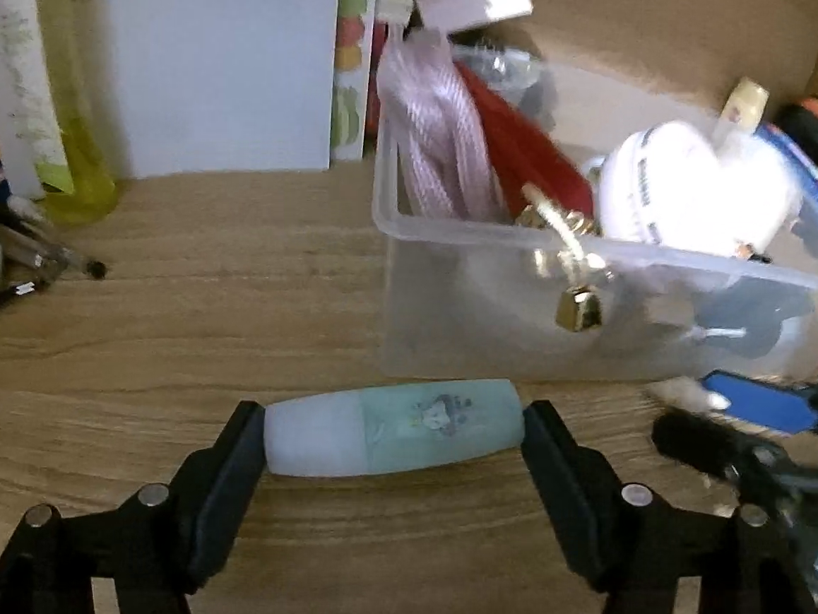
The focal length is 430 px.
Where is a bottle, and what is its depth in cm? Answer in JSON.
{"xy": [394, 437], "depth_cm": 10.6}
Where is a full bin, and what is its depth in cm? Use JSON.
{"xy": [538, 326], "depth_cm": 12.9}
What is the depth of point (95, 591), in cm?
8.6
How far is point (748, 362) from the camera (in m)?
0.16
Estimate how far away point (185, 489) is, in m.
0.08
